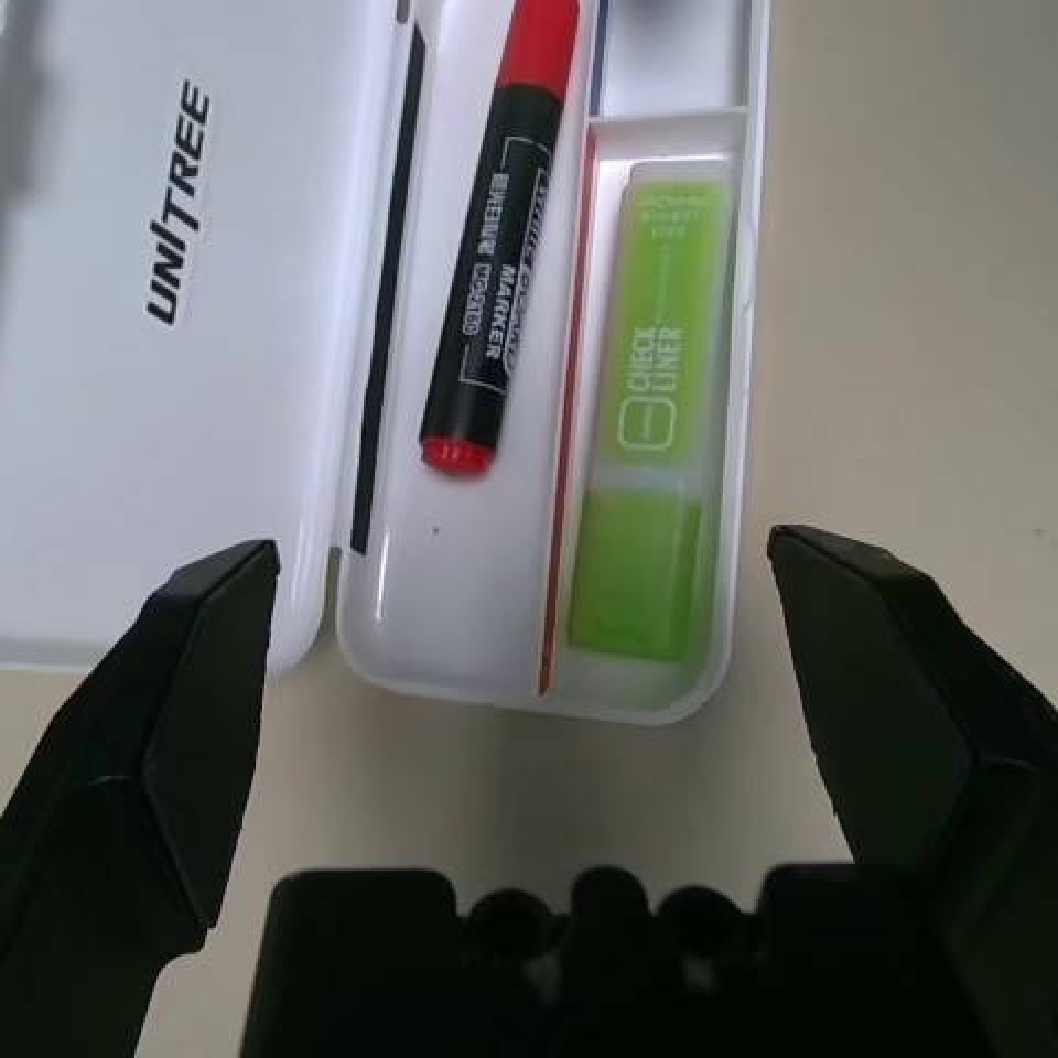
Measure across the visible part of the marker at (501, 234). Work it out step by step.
True size ≈ 1.7 cm
Edges: (466, 227), (537, 243)
Size in the image = √((537 − 466)² + (243 − 227)²) = 73 px
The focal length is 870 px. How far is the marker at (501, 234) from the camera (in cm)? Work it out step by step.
Distance from the camera = focal length × true size ÷ size in the image = 870 × 1.7 ÷ 73 = 20.3 cm
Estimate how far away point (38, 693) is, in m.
0.221
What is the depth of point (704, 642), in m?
0.180
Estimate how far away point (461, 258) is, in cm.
20.1
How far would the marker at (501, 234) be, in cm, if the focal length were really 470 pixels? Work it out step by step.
Distance from the camera = focal length × true size ÷ size in the image = 470 × 1.7 ÷ 73 = 10.9 cm
